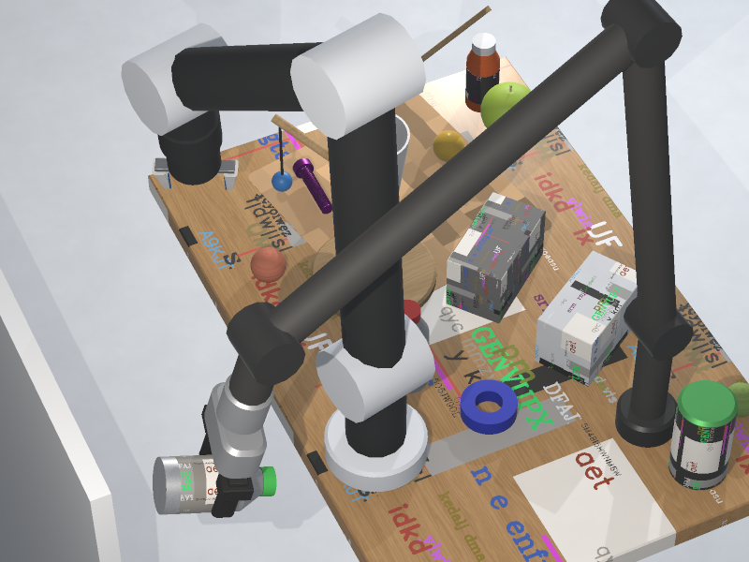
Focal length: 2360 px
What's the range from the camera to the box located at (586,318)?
The camera is 272 cm from the box located at (586,318).
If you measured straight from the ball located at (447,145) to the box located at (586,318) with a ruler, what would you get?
Looks like 36 cm.
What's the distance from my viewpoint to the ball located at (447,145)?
About 296 cm from the camera.
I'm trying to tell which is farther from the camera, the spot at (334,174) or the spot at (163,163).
The farther one is the spot at (163,163).
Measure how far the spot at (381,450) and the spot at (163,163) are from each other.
I'd say 41 cm.
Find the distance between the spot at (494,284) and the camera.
The spot at (494,284) sits about 276 cm away.
